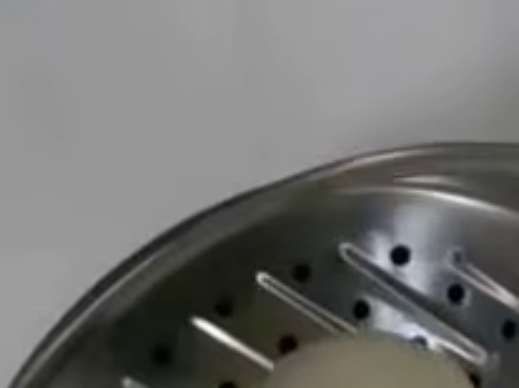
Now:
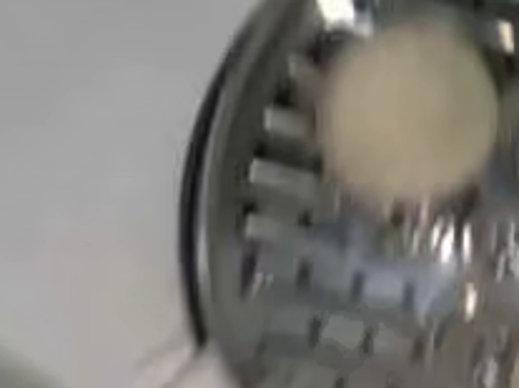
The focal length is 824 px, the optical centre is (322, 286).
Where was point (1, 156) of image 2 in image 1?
out of view
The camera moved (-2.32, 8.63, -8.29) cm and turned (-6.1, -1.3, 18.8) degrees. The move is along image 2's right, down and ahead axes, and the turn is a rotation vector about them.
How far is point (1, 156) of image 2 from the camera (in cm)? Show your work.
Same point in image 1: out of view, so can't triangulate
Depth by eye ≈ 45.8 cm
